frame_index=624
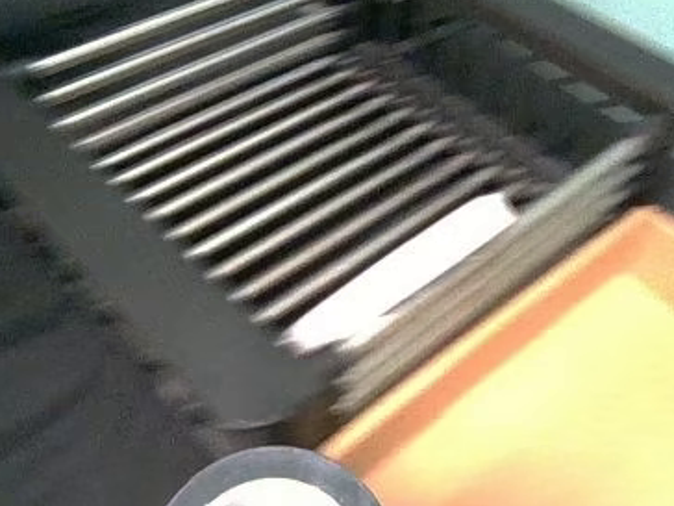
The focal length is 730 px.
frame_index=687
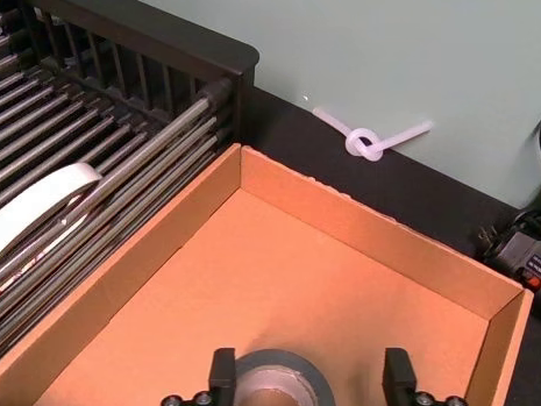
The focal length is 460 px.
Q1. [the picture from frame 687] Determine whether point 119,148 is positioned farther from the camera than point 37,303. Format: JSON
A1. {"estimate": true}

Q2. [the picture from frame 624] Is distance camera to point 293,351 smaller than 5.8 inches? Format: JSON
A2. {"estimate": false}

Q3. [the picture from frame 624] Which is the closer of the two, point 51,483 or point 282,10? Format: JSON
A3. {"estimate": "point 51,483"}

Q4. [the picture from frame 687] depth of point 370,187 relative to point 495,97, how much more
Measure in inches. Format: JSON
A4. {"estimate_in": 1.9}

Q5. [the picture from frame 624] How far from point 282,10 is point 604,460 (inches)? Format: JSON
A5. {"estimate_in": 11.0}

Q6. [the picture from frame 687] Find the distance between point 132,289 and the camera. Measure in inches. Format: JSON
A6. {"estimate_in": 10.4}

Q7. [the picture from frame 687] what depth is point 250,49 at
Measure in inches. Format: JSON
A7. {"estimate_in": 11.6}

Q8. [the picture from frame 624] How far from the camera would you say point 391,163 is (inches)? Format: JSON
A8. {"estimate_in": 15.7}

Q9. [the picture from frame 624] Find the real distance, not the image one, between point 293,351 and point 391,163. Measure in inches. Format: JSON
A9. {"estimate_in": 8.2}

